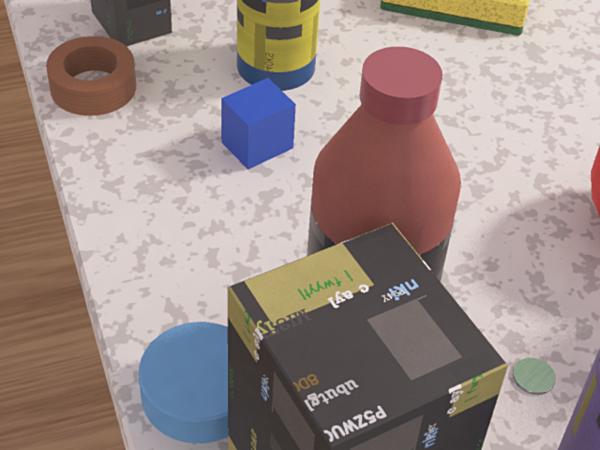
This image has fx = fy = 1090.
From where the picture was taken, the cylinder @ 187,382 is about 495 mm away.
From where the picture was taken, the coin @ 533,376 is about 529 mm away.
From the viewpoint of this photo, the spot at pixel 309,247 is 468 mm away.
